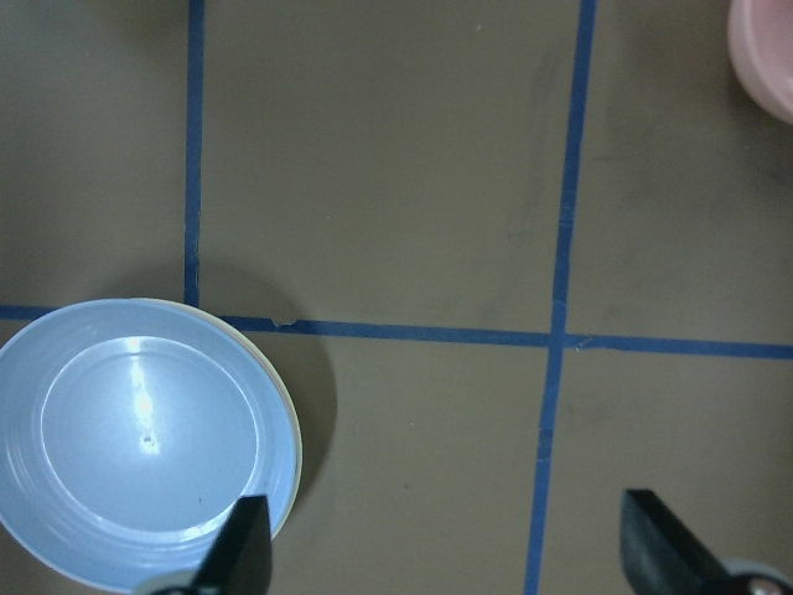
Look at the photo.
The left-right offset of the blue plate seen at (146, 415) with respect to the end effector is 18 centimetres left.
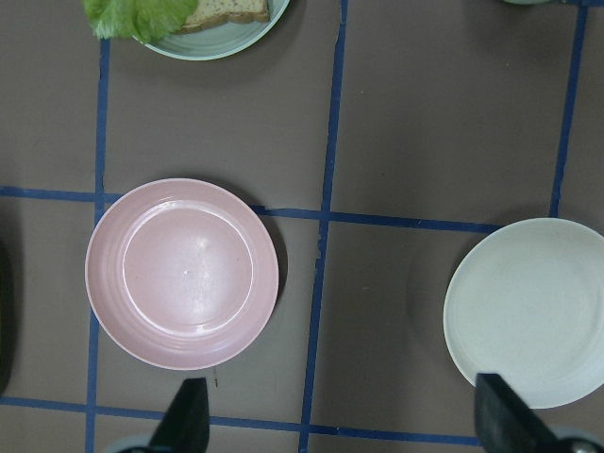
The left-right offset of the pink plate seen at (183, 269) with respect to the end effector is 15 centimetres left.
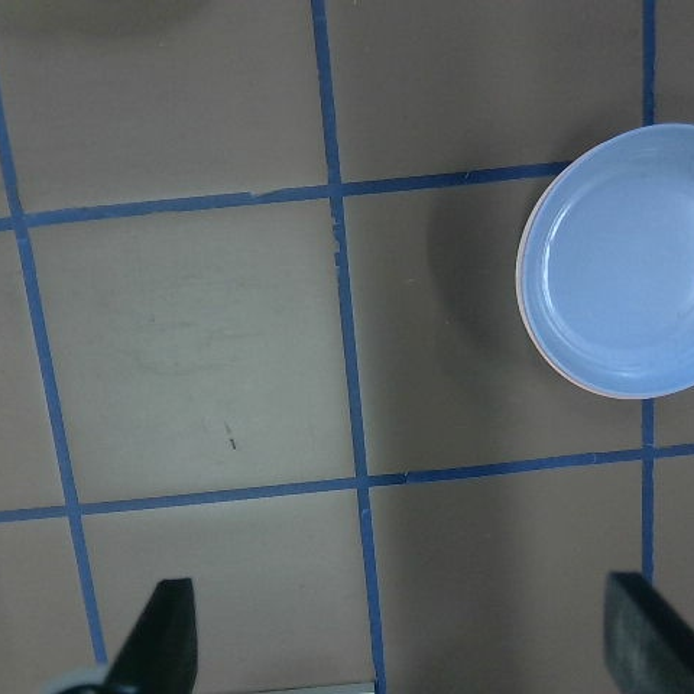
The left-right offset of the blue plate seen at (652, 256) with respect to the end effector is 23 centimetres right.
